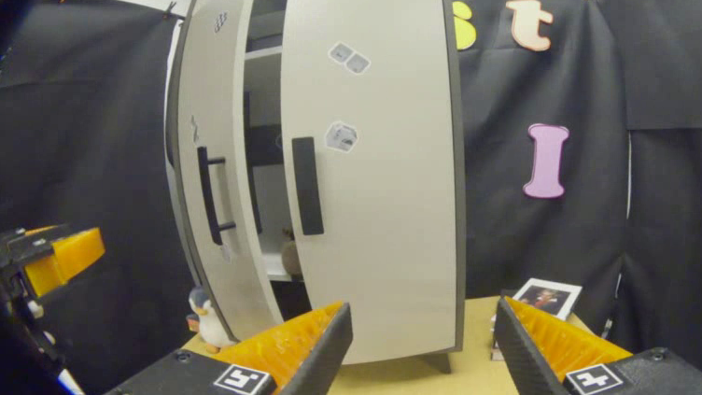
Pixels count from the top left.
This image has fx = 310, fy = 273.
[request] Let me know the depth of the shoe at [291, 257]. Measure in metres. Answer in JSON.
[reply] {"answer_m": 0.503}
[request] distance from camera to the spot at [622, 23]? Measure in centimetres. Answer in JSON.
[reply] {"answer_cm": 60.3}
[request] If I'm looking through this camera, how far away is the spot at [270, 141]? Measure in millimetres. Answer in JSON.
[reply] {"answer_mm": 788}
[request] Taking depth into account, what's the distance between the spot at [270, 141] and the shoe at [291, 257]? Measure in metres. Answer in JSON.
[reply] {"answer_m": 0.420}
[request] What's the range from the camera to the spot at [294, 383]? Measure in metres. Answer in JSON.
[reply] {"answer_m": 0.079}
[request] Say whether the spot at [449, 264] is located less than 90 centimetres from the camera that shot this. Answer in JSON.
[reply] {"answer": true}
